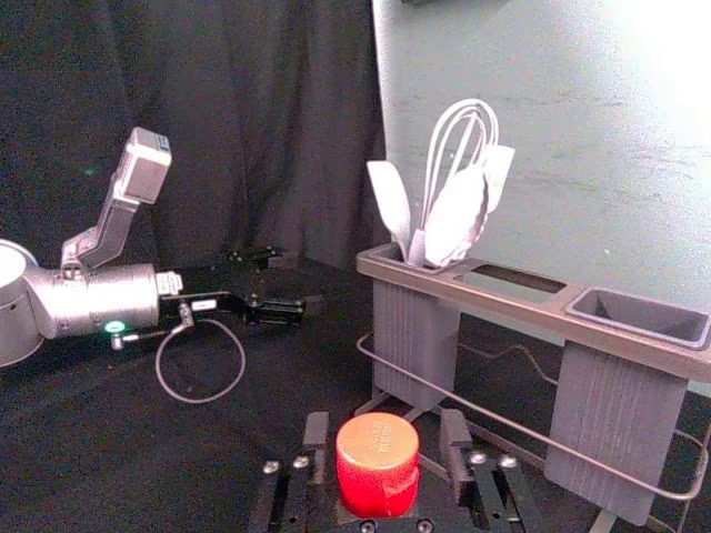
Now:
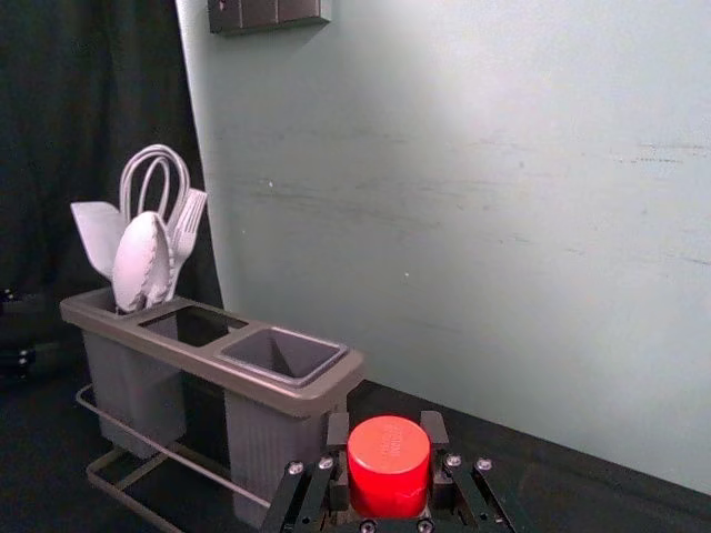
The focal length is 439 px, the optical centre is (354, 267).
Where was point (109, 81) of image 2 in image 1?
[304, 59]
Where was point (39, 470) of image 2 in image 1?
[312, 409]
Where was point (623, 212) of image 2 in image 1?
out of view
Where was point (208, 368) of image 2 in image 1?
[564, 324]
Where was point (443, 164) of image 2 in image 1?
[672, 127]
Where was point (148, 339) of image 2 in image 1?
[474, 292]
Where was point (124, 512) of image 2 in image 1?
hidden
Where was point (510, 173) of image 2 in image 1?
out of view
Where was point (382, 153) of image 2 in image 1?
[590, 118]
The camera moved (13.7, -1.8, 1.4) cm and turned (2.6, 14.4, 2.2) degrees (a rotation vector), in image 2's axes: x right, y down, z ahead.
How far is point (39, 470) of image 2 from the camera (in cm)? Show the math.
Match in image 1: (312, 409)
Lens distortion: small
Corrected for the turn = (312, 409) rotated by (-2.6, -14.4, -2.2) degrees = (200, 444)
Disparity in x = 200 − 39 = 161 px
Pixels from centre = 200 − 354 = -154 px
Depth = (focal length × move right − pixels from centre × move ahead) ÷ disparity = (439 × 13.7 − (-154) × 1.4) ÷ 161 = (6014.3 − (-215.6)) ÷ 161 = 6229.9 ÷ 161 = 38.7 cm
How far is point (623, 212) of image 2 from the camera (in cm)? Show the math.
Match in image 1: out of view, so can't triangulate
Estimated depth ≈ 61.2 cm
